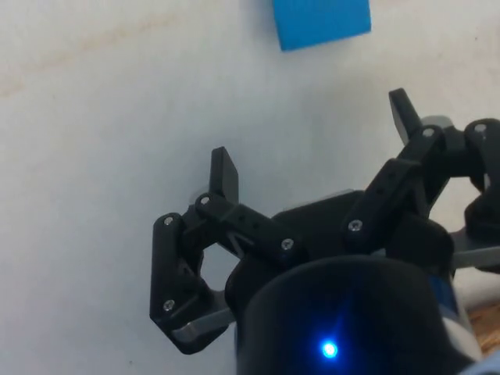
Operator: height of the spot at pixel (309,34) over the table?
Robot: 0.050 metres
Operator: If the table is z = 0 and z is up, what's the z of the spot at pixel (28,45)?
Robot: 0.000 metres
